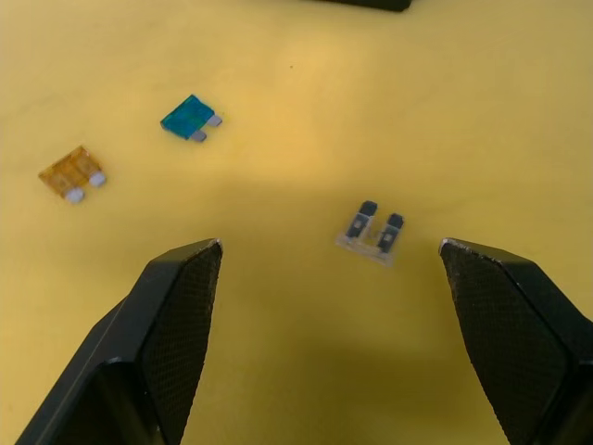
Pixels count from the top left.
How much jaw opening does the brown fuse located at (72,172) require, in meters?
About 0.019 meters.

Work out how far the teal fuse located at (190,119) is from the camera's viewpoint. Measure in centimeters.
Depth: 14.5 centimeters.

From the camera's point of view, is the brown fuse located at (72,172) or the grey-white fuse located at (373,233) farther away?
The brown fuse is further.

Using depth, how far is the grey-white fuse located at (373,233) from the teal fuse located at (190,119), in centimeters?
It's about 8.6 centimeters.

